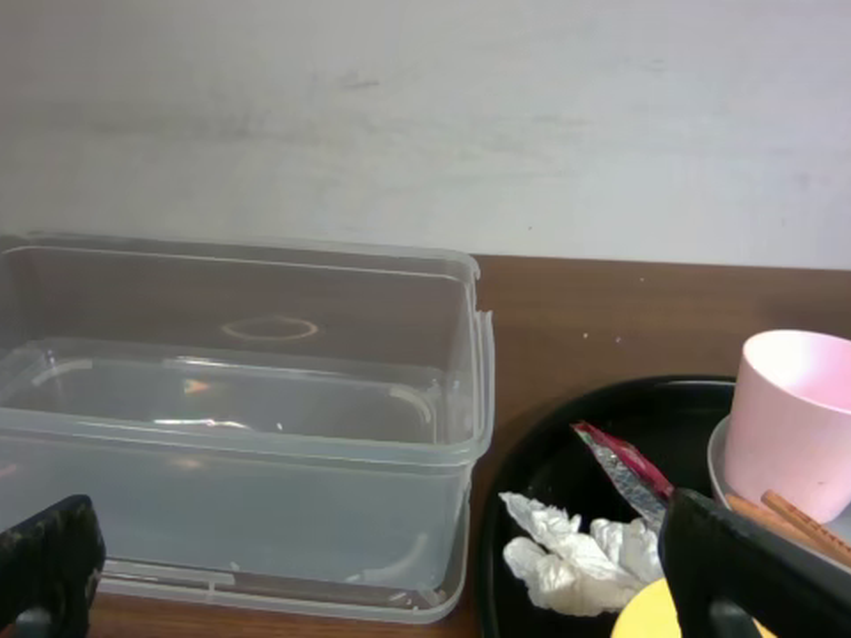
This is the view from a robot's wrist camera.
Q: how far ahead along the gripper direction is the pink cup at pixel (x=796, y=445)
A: 155mm
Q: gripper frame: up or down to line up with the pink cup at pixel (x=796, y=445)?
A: down
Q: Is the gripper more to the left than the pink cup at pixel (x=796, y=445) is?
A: yes
